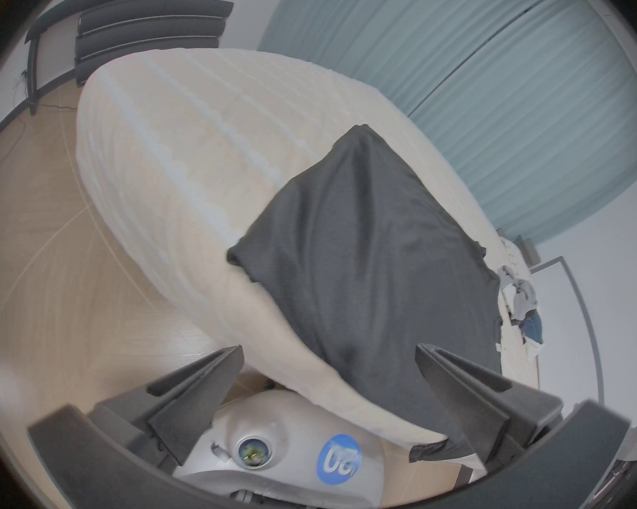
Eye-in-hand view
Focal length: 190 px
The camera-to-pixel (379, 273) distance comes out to 19 centimeters.
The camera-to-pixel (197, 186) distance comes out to 14 centimeters.
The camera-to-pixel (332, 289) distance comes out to 16 centimeters.
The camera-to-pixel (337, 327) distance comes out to 15 centimeters.
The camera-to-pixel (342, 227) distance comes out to 19 centimeters.
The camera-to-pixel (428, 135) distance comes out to 120 centimeters.
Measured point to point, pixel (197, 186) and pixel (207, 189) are 1 centimeter apart.
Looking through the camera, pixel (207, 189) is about 14 centimeters away.
